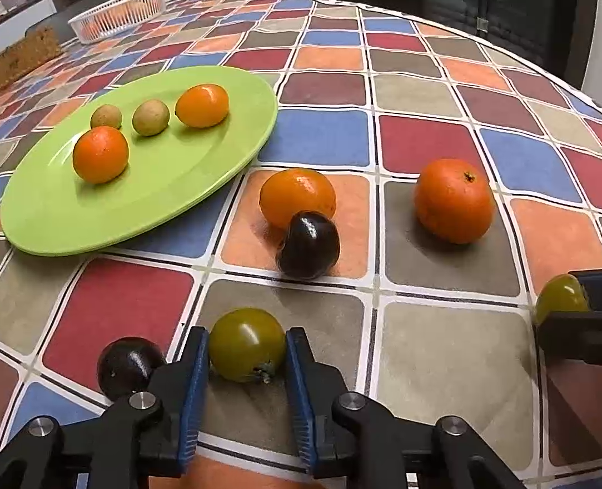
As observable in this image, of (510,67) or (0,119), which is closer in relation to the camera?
(510,67)

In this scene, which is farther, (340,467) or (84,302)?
(84,302)

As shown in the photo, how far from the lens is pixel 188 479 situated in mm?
96

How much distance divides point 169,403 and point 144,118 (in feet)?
0.675

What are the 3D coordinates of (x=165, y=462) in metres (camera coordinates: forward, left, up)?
(0.059, 0.028, -0.048)

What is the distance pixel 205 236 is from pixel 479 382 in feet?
0.467

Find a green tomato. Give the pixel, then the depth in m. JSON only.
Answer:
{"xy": [248, 343], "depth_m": 0.106}

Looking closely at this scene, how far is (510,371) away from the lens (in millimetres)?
113

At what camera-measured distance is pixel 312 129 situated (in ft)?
0.730

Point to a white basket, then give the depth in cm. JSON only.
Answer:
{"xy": [120, 12], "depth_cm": 55.4}

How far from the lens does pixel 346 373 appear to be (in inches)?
4.74

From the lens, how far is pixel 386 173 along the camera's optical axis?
0.620ft

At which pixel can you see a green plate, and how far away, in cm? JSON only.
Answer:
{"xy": [73, 218], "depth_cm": 17.4}

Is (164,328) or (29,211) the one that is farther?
(29,211)

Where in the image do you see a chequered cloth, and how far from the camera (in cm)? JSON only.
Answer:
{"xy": [445, 95], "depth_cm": 25.0}

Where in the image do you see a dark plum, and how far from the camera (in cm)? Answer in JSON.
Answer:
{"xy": [309, 245], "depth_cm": 13.1}

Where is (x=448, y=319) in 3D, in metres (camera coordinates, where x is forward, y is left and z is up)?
(0.131, -0.062, -0.030)

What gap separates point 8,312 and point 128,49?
49.5 cm

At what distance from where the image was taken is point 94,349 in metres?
0.129

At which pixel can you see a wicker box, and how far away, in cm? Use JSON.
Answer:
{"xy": [17, 62], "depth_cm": 53.5}

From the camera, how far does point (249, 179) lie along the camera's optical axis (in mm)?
192

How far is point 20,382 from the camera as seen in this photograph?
0.115 meters

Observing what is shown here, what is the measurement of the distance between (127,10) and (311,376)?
32.59 inches
